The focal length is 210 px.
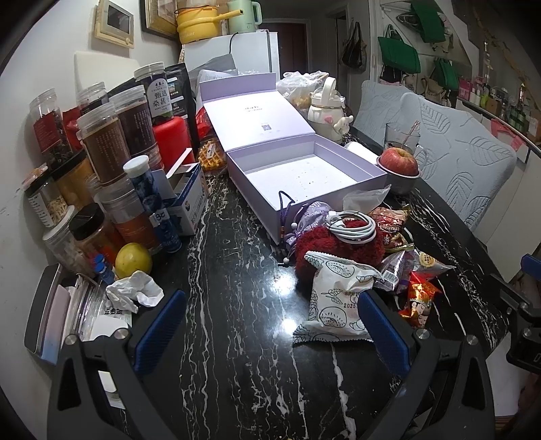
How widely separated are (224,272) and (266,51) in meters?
1.133

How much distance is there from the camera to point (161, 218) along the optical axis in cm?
24.5

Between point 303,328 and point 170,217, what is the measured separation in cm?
23.2

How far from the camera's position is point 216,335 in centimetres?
19.8

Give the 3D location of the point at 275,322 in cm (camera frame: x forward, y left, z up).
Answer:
(20.7, -0.6, -10.0)

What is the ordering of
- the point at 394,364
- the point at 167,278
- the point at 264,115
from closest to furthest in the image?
1. the point at 394,364
2. the point at 167,278
3. the point at 264,115

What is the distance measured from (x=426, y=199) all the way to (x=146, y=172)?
0.499 metres

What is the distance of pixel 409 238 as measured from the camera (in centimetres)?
27.4

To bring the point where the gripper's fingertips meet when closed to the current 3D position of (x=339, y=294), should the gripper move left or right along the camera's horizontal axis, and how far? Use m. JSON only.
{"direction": "right", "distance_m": 0.063}

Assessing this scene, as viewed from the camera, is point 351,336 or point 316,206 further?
point 316,206

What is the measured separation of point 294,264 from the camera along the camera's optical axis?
261mm

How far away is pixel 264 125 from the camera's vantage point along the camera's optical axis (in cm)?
43.8

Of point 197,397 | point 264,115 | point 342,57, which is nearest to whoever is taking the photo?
point 197,397

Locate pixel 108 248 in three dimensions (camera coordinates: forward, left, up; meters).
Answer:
(0.222, 0.223, -0.027)

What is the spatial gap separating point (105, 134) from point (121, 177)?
63 millimetres

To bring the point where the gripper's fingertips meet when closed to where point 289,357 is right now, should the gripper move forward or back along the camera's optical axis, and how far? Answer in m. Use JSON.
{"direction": "forward", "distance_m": 0.047}

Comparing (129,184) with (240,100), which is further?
(240,100)

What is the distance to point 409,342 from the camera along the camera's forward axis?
5.8 centimetres

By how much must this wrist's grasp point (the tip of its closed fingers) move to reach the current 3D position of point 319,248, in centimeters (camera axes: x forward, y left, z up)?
(8.0, -5.2, 1.4)

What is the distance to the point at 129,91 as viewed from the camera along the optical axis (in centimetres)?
19.2

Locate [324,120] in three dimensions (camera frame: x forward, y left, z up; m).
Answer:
(0.448, -0.136, 0.266)

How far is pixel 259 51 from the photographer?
2.608ft

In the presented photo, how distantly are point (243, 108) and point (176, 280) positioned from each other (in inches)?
16.82

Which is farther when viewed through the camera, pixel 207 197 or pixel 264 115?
pixel 264 115

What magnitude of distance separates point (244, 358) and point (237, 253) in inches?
5.54

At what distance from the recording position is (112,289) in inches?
7.63

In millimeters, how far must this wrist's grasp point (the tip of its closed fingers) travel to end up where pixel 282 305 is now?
105
